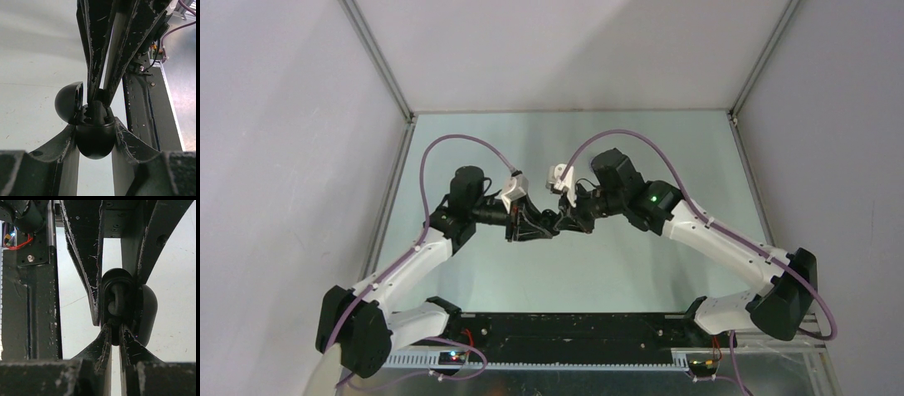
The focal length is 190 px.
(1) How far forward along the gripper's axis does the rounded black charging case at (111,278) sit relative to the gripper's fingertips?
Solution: 0.013 meters.
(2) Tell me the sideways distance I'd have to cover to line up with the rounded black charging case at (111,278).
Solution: Left by 0.003 meters.
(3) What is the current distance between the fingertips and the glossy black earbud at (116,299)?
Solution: 0.030 meters.
